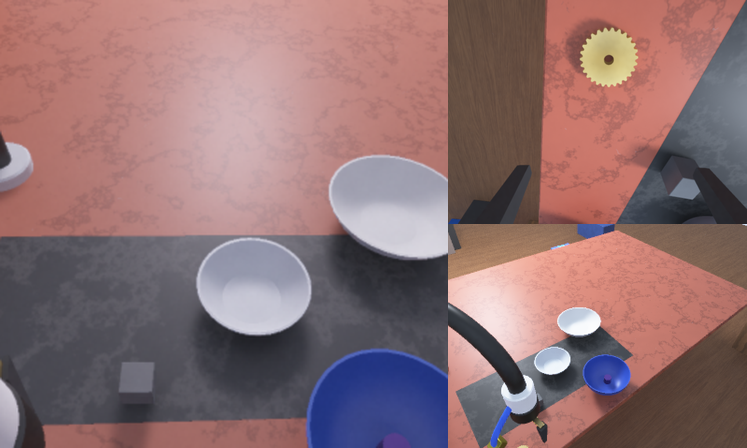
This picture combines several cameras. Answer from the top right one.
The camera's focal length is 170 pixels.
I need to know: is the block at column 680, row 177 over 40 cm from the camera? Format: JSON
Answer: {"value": false}
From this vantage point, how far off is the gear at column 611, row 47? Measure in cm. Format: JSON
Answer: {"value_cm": 13.4}
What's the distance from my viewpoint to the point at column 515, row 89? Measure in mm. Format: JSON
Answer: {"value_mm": 900}
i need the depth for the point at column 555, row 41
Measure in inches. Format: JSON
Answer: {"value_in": 5.5}
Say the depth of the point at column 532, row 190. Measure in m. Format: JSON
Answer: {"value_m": 1.361}
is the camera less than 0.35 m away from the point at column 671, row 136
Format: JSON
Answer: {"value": true}
